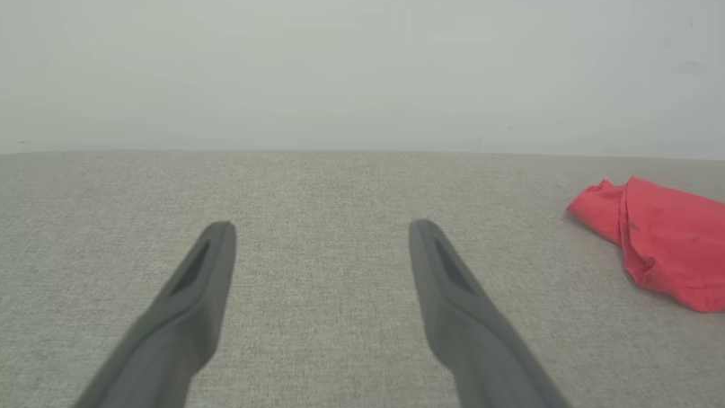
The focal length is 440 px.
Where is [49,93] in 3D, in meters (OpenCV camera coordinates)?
(-0.410, -0.144, 0.542)

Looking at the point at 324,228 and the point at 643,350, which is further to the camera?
the point at 324,228

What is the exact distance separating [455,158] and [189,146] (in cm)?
36.7

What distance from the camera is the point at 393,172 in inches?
16.17

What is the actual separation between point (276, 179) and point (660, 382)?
300 mm

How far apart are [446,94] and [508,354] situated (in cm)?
56.1

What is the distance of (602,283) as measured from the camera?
0.286 m

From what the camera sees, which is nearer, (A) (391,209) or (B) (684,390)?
(B) (684,390)

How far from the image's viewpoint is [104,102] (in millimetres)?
556

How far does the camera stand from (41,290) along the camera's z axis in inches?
9.60

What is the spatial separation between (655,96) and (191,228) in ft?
2.126

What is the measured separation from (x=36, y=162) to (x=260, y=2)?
30.0 centimetres

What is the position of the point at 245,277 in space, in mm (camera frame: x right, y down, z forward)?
(-72, 45, 265)

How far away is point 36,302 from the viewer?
237 mm

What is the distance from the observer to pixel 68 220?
30.7 cm

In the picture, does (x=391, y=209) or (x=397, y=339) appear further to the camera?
(x=391, y=209)

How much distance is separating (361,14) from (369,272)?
0.375 metres

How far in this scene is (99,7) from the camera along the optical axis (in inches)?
19.57

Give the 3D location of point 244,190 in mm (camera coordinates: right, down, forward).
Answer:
(-98, -11, 357)

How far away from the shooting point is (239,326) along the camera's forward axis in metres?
0.234

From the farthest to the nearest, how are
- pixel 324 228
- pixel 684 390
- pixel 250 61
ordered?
pixel 250 61
pixel 324 228
pixel 684 390

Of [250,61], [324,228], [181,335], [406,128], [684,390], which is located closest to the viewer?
[181,335]

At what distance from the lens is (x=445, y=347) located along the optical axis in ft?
0.279
